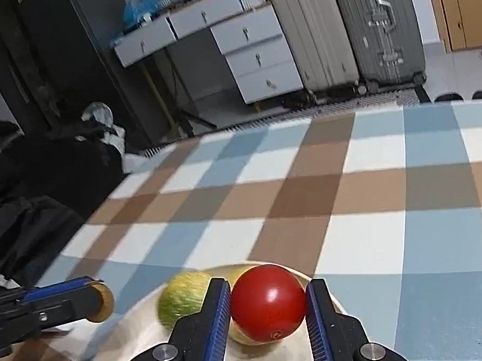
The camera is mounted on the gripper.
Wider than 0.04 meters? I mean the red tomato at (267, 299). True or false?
False
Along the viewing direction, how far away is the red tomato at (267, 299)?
Approx. 11.9 centimeters
